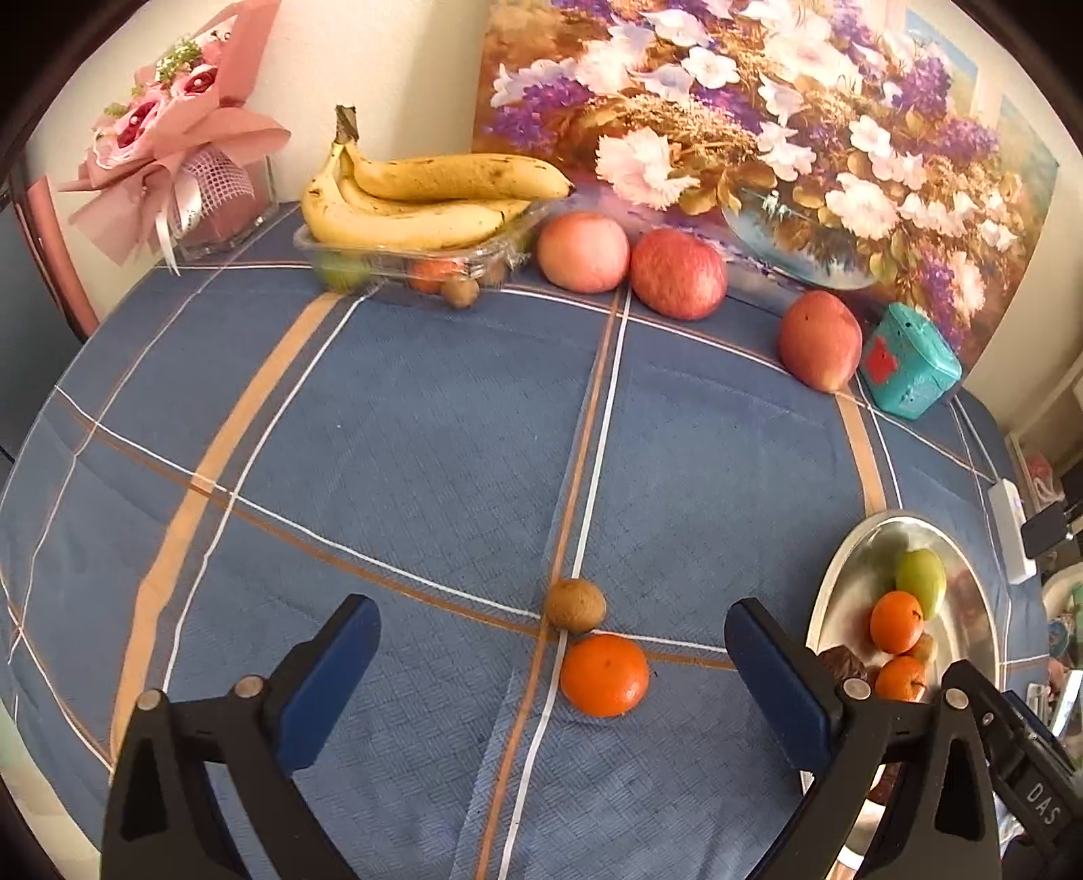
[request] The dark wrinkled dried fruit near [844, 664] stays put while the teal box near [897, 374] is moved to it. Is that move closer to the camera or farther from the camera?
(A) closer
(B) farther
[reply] A
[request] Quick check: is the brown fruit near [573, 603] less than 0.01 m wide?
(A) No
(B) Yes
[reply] A
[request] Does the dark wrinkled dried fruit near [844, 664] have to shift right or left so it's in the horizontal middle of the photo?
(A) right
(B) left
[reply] B
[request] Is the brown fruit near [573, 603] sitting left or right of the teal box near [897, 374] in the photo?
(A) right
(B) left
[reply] B
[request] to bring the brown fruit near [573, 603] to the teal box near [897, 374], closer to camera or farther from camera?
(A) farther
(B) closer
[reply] A
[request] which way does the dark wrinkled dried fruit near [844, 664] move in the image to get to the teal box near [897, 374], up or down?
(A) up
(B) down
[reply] A
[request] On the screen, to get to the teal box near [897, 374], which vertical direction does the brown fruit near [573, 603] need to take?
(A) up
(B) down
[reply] A
